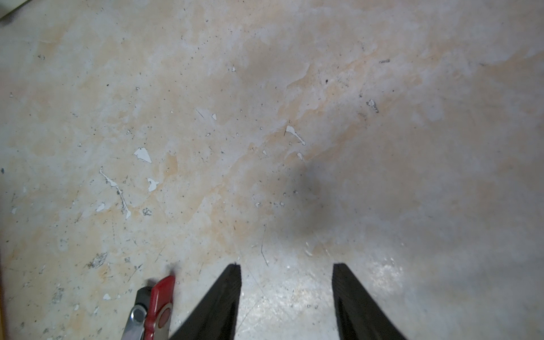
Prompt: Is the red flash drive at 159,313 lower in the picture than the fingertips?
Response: yes

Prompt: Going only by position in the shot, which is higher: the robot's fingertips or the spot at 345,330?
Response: the robot's fingertips

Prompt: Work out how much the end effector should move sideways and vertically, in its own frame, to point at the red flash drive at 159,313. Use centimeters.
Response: left 9.2 cm / down 7.4 cm

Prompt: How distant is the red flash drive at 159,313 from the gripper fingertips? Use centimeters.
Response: approximately 12.0 cm

